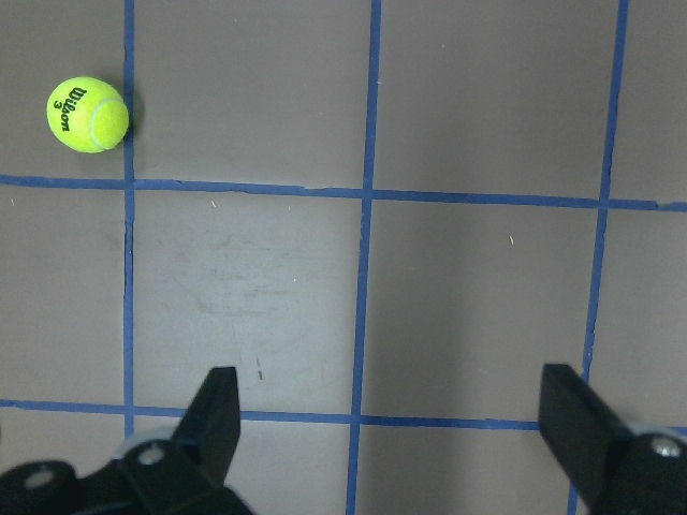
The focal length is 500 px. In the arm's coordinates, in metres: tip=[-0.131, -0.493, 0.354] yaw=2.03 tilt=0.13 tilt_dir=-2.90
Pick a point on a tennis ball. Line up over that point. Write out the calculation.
Tennis ball: pixel (87, 112)
Spot straight below the gripper: (362, 265)
Offset right in the image ≈ -0.241 m
Offset up in the image ≈ 0.144 m
Image right, in the arm's axes = (cos(yaw), sin(yaw)) = (cos(2.03), sin(2.03)) = (-0.443, 0.896)
Image up, in the arm's axes = (-sin(yaw), cos(yaw)) = (-0.896, -0.443)
Move = offset right × image right + offset up × image up = -0.241 × (-0.443, 0.896) + 0.144 × (-0.896, -0.443) = (-0.022, -0.280) m
Target = tip + move = (-0.131, -0.493) + (-0.022, -0.280) = (-0.153, -0.773) m
Distance to move = √((-0.022)² + (-0.280)²) = 0.281 m
Already lined up (within 0.02 m)? 0.281 ≥ 0.02, so no
